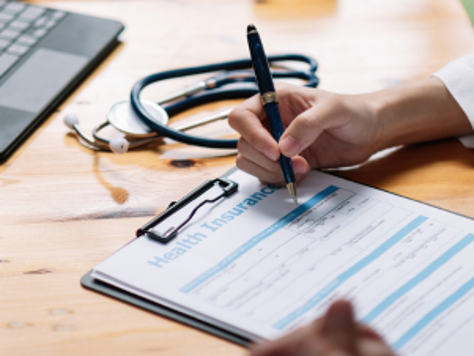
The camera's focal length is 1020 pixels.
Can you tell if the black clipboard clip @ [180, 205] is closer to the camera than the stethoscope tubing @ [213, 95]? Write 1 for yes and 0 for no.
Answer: 1
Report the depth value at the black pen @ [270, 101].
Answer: 32.6 inches
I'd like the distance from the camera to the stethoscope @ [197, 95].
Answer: 37.2 inches
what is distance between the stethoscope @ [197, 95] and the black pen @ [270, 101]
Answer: 5.3 inches
